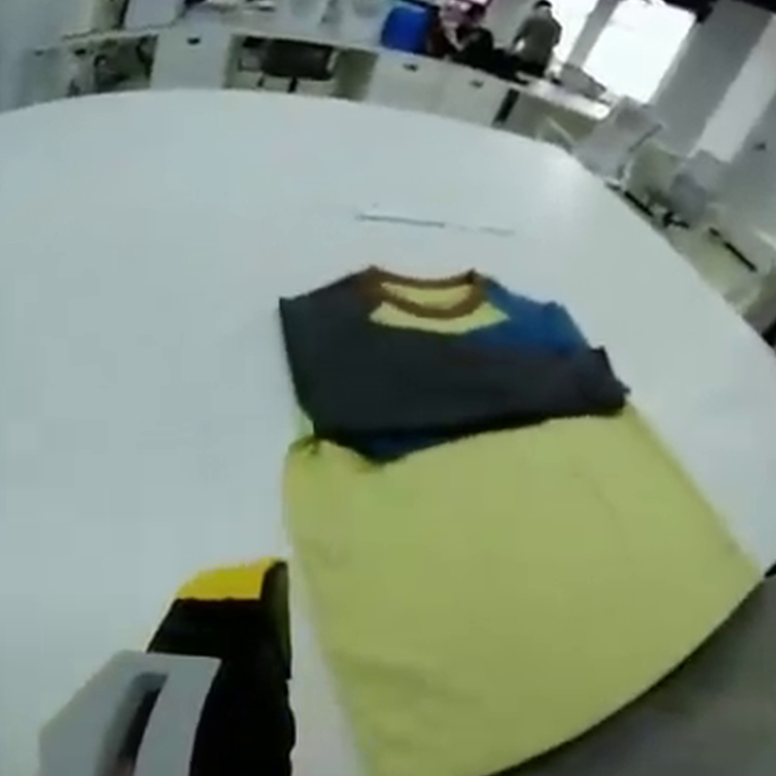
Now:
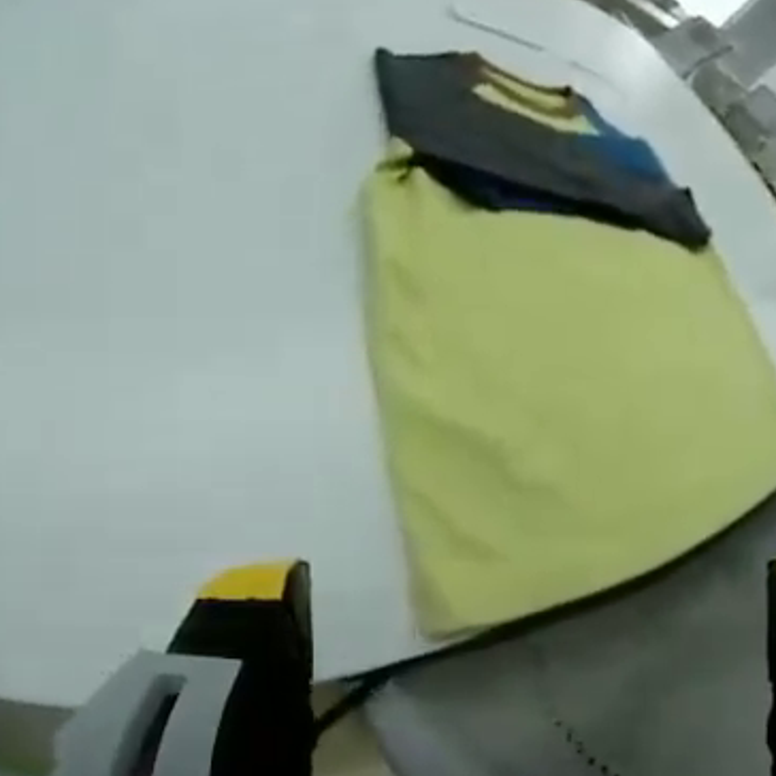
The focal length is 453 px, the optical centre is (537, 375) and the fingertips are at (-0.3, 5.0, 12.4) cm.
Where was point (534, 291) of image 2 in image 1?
[443, 531]
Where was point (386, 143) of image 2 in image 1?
[297, 422]
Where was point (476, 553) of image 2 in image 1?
[416, 748]
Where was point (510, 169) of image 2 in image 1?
[412, 412]
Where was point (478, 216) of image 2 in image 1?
[386, 469]
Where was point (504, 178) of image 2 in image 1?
[406, 426]
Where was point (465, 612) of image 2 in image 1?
out of view
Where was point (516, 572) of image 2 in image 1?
[457, 756]
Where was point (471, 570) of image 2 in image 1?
[413, 760]
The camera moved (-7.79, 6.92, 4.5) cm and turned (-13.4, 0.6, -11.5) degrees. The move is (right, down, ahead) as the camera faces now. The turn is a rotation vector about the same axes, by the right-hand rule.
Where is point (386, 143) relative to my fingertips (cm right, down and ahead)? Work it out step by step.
Match in image 1: (297, 422)
Lens distortion: too large to triangulate
Depth by eye ≈ 24.4 cm
Right of the camera ≈ -9.4 cm
Down from the camera ≈ -14.4 cm
From the fingertips = (right, down, depth) - fingertips = (-9.4, -14.4, 24.4) - (-0.3, 5.0, 12.4) = (-9.1, -19.4, 12.0) cm
Between the fingers? no
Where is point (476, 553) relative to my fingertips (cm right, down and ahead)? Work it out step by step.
Match in image 1: (416, 748)
Lens distortion: too large to triangulate
Depth by eye ≈ 16.7 cm
Right of the camera ≈ -2.4 cm
Down from the camera ≈ 7.0 cm
From the fingertips = (right, down, depth) - fingertips = (-2.4, 7.0, 16.7) - (-0.3, 5.0, 12.4) = (-2.1, 2.0, 4.3) cm
Between the fingers? no
